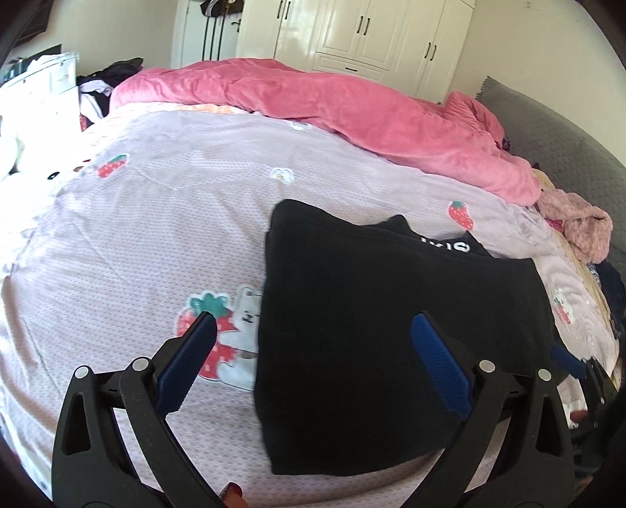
The camera sees the black garment located at (391,336) at a depth of 17.0 cm.
Looking through the camera, the lilac strawberry-print bed sheet located at (157,219) is about 21.7 cm away.
Pixel (447,288) lies at roughly 22.7 cm from the camera.
For pixel (203,441) versus pixel (284,294), closer to the camera is pixel (203,441).
Relative to the camera, pixel (407,189) sits at a depth of 37.8 cm.
Pixel (290,54) sits 182.8 cm from the camera.
The depth at pixel (239,283) is 19.9 cm.
The distance between the lens and pixel (162,163) is 28.2 cm.
